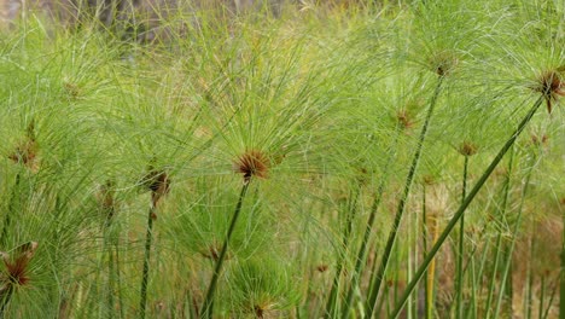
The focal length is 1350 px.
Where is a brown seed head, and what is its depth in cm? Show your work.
Position in the image: (252, 164)
Edges: (233, 164), (269, 164)
Size in pixels = 269 − 233 = 36 px
Real size ≈ 6.8 cm
Depth = focal length × real size ÷ size in pixels = 1350 × 6.8 ÷ 36 = 255.0 cm
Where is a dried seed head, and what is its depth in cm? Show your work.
Position in the image: (27, 149)
Edges: (25, 166), (31, 120)
Size in pixels = √((31 − 25)² + (166 − 120)²) = 46 px
Real size ≈ 9.2 cm
Depth = focal length × real size ÷ size in pixels = 1350 × 9.2 ÷ 46 = 270.0 cm
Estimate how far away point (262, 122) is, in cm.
255.0
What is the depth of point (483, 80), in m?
2.713
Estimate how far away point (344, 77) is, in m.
2.707
